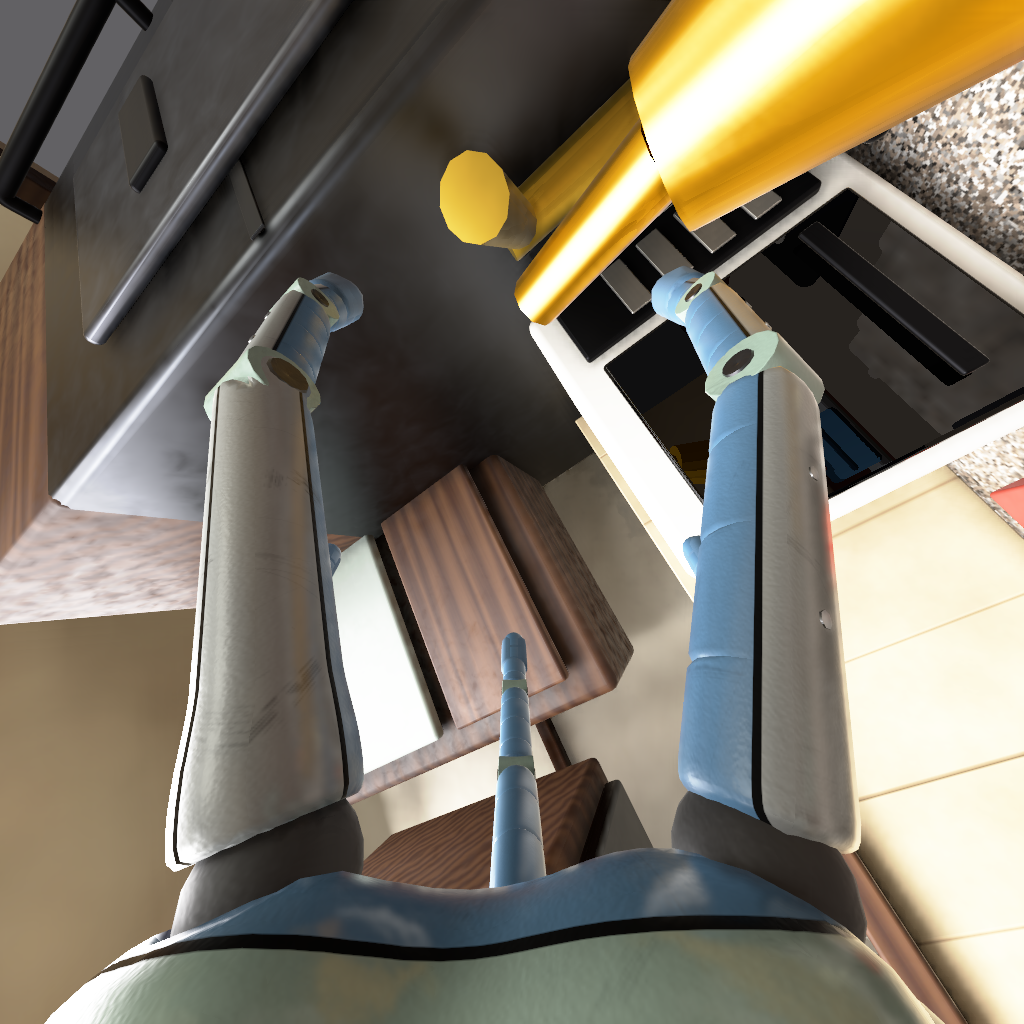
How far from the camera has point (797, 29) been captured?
0.366 feet

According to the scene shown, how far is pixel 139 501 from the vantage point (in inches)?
21.09

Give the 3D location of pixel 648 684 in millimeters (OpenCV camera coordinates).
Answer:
(414, 523, 1090)

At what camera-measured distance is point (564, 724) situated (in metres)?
1.175

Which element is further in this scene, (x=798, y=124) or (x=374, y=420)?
(x=374, y=420)

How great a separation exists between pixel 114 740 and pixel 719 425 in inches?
69.29

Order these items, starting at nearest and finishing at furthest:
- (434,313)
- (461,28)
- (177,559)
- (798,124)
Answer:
(798,124)
(461,28)
(434,313)
(177,559)

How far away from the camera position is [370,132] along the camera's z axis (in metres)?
0.313

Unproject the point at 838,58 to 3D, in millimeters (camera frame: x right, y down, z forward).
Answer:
(102, -142, 112)

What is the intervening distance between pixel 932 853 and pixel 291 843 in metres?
0.942

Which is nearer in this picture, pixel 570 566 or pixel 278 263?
pixel 278 263

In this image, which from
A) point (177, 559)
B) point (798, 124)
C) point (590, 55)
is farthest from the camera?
point (177, 559)

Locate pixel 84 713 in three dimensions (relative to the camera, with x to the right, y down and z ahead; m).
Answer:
(-1.273, 0.600, 1.071)

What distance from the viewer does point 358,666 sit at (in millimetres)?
900

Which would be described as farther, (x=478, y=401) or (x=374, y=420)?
(x=478, y=401)

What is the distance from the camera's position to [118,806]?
1.030 meters

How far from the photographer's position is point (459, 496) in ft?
2.773

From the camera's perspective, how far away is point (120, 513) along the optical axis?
539mm

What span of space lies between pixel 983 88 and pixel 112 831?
209.3 centimetres

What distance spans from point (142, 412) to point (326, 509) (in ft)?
1.188

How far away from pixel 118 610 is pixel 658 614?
1.323 meters

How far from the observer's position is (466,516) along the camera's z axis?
0.830 m

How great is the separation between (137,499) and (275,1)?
0.604m
